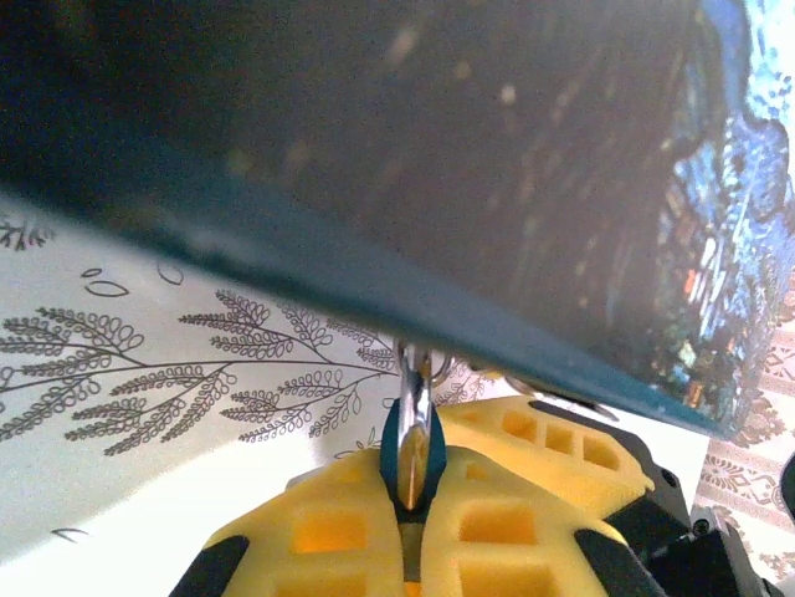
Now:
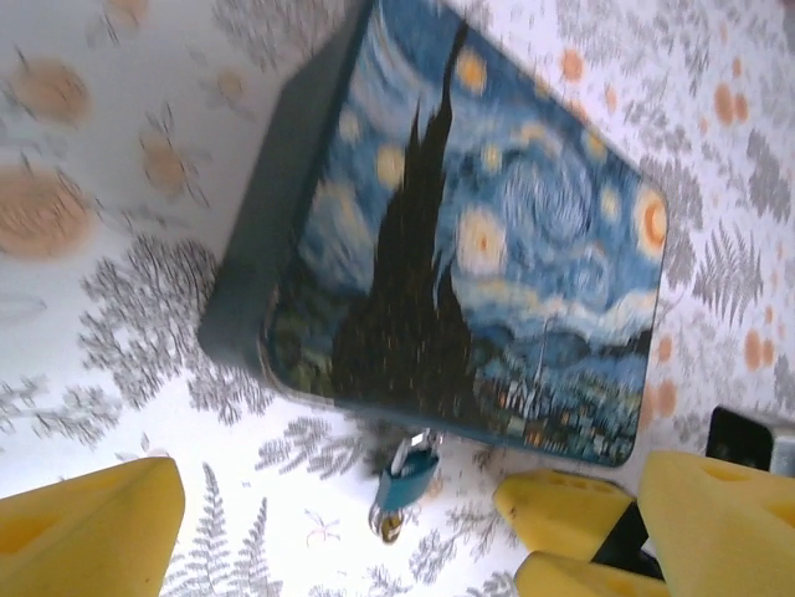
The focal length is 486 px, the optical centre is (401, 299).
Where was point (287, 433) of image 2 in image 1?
[0, 344]
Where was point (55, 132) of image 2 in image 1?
out of view
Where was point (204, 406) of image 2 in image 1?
out of view
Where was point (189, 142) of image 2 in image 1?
out of view
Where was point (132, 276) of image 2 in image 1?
out of view
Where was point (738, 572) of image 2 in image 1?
on the gripper
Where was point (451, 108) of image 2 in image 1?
out of view
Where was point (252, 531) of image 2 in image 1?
out of view
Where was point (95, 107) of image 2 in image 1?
out of view
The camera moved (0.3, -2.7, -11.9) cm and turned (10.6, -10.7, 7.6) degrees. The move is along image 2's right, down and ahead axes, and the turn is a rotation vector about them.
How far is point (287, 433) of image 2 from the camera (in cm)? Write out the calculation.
In image 1: (0, 344)
Lens distortion: small
Without the rotation = (0, 344) rotated by (-10.6, 10.7, -7.6) degrees = (135, 470)
Parallax in x = 135 - 287 = -152 px
Pixels from centre = 135 - 401 = -266 px
Depth = (focal length * move right - pixels from centre * move ahead) / parallax = (486 * 0.3 - (-266) * (-11.9)) / (-152) = (145.8 - 3165.4) / (-152) = -3019.6 / (-152) = 19.9 cm
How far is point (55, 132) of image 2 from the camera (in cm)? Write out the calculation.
In image 1: out of view, so can't triangulate
Depth by eye: about 15.3 cm
